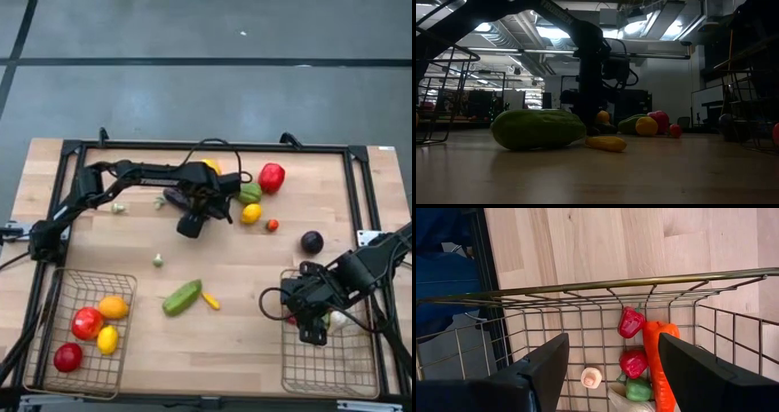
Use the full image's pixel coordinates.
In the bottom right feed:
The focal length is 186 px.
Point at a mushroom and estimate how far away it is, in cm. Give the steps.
Pixel: (590, 377)
Opposite edges: (587, 387), (595, 368)
Span in pixels = √((595 − 587)² + (387 − 368)²) = 21 px
True span ≈ 2.8 cm
Distance from the camera = focal length × true span ÷ span in pixels = 186 × 2.8 ÷ 21 = 24.8 cm
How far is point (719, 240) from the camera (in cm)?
21.0
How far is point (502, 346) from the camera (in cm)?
28.6
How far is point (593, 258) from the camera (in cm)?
24.3
